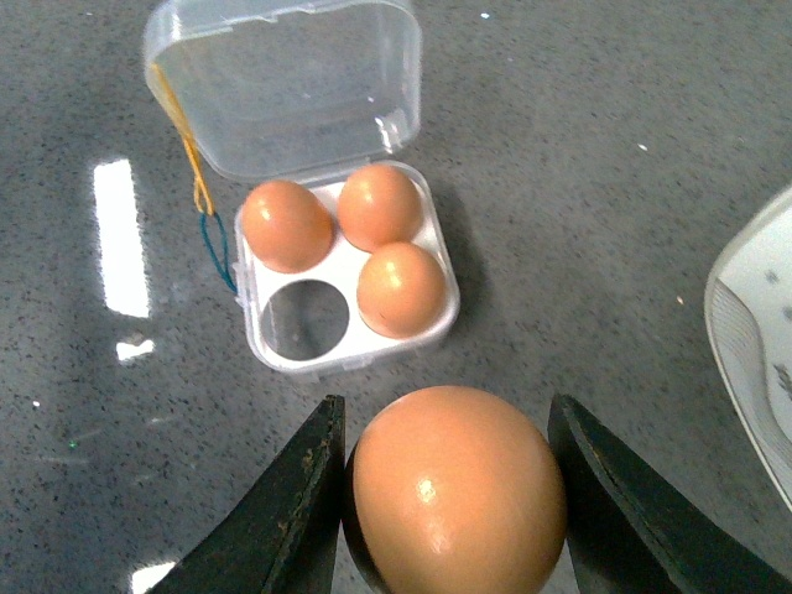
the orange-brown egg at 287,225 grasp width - 4.4 centimetres.
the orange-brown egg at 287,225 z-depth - 22.2 centimetres.
